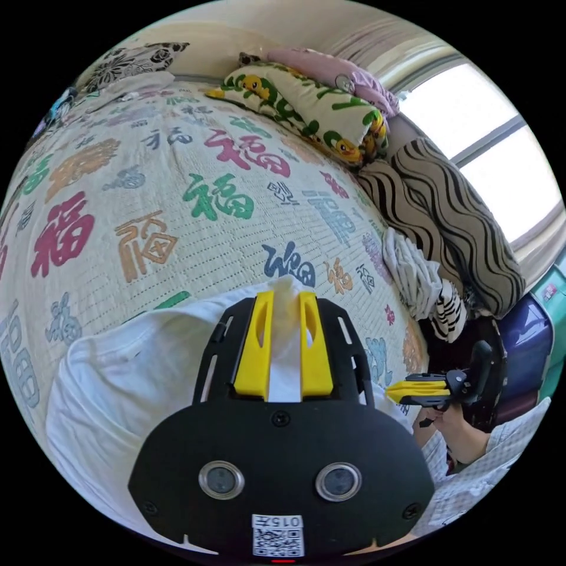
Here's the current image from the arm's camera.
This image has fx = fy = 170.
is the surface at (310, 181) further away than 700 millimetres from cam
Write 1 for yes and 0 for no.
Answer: 0
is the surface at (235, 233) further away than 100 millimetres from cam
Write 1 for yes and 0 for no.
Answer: 1
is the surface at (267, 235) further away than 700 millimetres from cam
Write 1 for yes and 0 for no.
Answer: 0
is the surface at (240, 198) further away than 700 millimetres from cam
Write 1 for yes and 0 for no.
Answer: 0
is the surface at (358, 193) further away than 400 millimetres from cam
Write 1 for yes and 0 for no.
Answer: 1
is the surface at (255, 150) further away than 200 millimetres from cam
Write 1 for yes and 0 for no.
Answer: 1
